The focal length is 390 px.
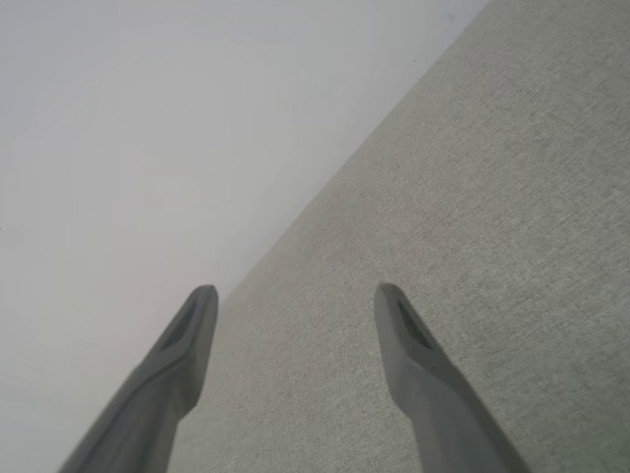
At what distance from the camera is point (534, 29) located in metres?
0.258

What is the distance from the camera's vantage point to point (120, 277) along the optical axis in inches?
26.07

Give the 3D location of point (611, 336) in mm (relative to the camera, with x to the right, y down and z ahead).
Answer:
(109, 37, 149)

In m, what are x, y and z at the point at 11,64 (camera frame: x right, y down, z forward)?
(-0.394, -0.223, 0.463)

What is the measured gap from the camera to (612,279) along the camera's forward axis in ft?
0.511

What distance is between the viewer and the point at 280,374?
0.982 ft

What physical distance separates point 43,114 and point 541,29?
57.7cm

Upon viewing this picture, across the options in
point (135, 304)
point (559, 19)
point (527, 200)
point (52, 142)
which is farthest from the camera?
point (135, 304)

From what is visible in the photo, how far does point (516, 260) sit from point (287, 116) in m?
0.412

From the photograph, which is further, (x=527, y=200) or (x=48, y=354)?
(x=48, y=354)

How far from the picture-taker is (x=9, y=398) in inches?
32.04

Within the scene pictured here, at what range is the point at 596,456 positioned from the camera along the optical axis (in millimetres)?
138

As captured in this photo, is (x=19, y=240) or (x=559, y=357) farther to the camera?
(x=19, y=240)

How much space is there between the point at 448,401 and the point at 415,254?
169 millimetres

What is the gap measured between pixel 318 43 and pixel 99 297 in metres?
0.569

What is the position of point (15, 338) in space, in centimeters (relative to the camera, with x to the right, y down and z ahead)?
(-59.2, 20.3, 72.1)

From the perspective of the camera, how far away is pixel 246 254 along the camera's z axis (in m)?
0.657

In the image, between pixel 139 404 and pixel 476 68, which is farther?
pixel 476 68

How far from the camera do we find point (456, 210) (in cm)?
23.2

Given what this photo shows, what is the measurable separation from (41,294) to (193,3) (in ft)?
1.857

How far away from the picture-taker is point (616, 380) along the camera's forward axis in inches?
5.61

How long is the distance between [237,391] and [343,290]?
14.7cm

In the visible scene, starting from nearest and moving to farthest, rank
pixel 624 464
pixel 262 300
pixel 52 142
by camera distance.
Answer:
pixel 624 464 < pixel 262 300 < pixel 52 142
